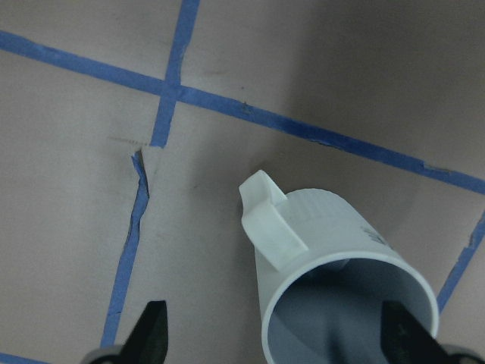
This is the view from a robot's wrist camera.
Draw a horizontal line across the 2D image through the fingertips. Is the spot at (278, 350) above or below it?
below

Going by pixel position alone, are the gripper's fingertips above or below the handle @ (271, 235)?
below

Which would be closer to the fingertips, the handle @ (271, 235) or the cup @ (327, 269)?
the handle

